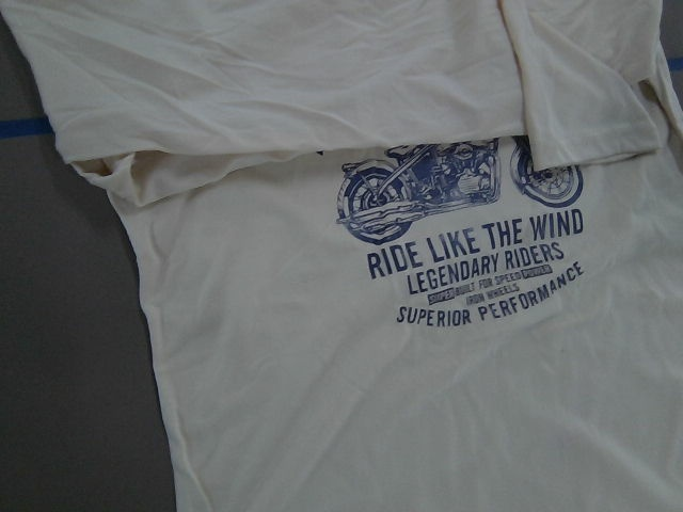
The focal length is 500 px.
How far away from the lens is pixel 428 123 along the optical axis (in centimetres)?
32.8

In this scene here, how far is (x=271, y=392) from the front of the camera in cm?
28.4

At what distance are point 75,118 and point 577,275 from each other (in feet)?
1.08

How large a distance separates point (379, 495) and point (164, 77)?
0.920ft

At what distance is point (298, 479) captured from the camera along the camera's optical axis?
0.932ft

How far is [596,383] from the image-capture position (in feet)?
1.07

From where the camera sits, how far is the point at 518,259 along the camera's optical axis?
12.88 inches

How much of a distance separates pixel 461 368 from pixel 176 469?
174mm

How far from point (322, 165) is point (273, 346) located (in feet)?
0.38

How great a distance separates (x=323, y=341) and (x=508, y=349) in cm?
11.8

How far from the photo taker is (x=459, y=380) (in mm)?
302

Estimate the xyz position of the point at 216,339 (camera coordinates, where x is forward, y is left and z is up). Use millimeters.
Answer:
(284, 72, -46)

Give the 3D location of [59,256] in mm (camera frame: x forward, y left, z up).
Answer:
(278, 158, 1)

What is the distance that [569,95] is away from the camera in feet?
1.14

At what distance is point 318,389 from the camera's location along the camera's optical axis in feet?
0.94

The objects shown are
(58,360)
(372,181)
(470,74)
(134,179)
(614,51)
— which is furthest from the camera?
(614,51)

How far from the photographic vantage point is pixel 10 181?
0.28 metres

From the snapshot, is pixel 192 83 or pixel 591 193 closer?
pixel 192 83

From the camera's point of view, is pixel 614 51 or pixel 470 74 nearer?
pixel 470 74

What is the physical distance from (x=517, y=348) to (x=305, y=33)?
0.24m

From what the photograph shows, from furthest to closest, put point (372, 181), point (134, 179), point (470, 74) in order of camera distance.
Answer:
point (470, 74) → point (372, 181) → point (134, 179)

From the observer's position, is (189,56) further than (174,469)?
Yes

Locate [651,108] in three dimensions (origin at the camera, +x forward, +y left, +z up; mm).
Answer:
(365, -228, 111)
